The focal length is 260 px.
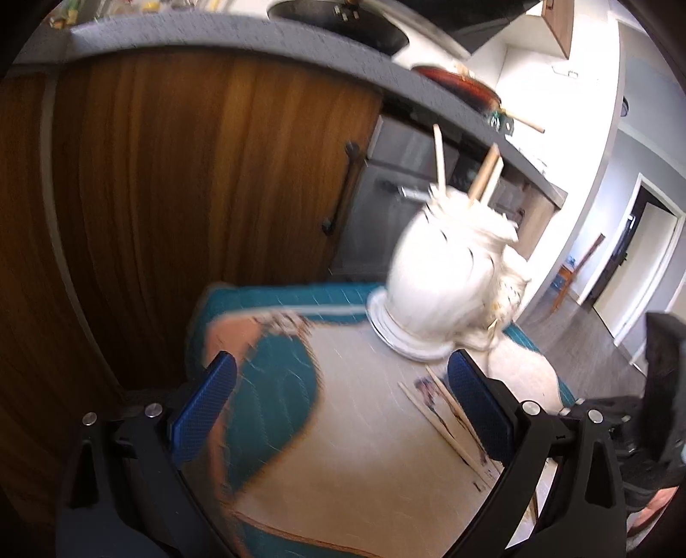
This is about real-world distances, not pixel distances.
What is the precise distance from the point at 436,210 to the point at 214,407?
189mm

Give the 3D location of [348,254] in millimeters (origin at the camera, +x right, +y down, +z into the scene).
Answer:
(16, -49, 483)

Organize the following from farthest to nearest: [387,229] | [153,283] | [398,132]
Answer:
[387,229] > [398,132] > [153,283]

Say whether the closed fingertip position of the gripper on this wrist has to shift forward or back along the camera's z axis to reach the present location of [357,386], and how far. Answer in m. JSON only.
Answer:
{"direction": "forward", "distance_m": 0.076}

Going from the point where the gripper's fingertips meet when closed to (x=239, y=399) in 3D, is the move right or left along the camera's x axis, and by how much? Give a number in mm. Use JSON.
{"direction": "left", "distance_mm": 70}

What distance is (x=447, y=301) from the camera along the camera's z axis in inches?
7.55

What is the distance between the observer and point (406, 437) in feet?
0.581

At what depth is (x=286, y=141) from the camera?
0.304m

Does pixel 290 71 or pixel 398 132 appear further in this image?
pixel 398 132

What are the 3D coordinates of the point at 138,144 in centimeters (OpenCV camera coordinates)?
(-23.8, -16.2, 21.1)

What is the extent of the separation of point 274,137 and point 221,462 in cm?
34.2

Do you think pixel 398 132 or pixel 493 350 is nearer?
pixel 493 350

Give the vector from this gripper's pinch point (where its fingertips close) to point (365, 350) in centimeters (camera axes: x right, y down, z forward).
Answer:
(2.5, 2.9, 11.0)

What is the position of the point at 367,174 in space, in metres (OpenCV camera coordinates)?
(0.044, -0.168, 0.390)

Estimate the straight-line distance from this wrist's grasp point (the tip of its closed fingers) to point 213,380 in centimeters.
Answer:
6.5

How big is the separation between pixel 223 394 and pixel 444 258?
0.166 meters

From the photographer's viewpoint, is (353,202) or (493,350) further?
(353,202)

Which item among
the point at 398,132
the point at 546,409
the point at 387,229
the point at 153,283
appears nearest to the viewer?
the point at 546,409

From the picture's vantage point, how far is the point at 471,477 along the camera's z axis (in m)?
0.151

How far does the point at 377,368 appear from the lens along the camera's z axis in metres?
0.228

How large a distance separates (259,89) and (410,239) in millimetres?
249

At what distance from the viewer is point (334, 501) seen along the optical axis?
0.123 m

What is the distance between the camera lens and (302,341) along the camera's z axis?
22.4 cm

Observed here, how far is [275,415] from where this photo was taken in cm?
16.3

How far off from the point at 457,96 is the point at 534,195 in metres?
0.409

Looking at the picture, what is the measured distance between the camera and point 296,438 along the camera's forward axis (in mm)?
154

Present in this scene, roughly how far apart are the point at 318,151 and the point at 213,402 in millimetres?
335
